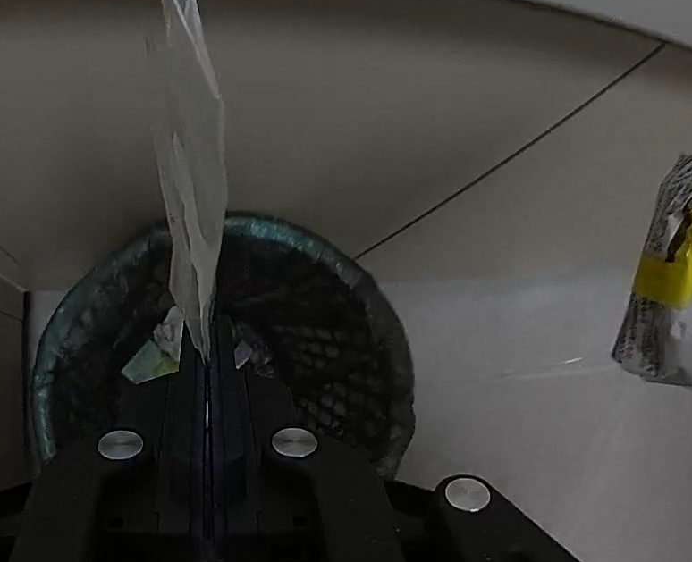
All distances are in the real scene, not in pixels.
Q: Distance between the point at <215, 440> and the point at <421, 131> please
A: It comes to 254 mm.
Q: For the point at <504, 25> and the point at <174, 471>, which is farther from the camera?
A: I think the point at <504, 25>.
Q: Give me the depth of the point at <215, 440>.
A: It's roughly 85 mm from the lens.
Q: What's the camera depth reading for the point at <195, 297>?
A: 112 mm from the camera.
Q: camera distance: the point at <615, 72> less than the point at <434, 123>?
A: Yes
Q: Checking: how far is the point at <434, 123> from the point at <615, 72>?
A: approx 108 mm
